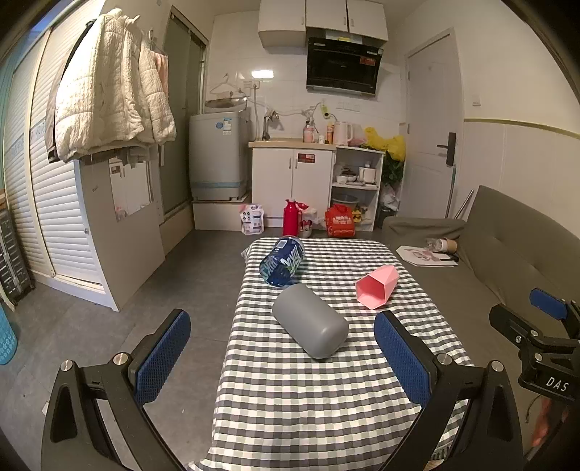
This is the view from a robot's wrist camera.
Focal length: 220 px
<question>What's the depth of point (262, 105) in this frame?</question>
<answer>Looks like 1.956 m.</answer>
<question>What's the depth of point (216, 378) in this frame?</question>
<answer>Looks like 0.719 m.</answer>
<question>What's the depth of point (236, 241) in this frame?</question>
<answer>Looks like 1.832 m.</answer>
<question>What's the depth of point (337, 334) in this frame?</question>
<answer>Looks like 0.272 m.</answer>
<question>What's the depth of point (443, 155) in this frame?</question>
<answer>Looks like 1.277 m.</answer>
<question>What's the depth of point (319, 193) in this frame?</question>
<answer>Looks like 1.943 m.</answer>
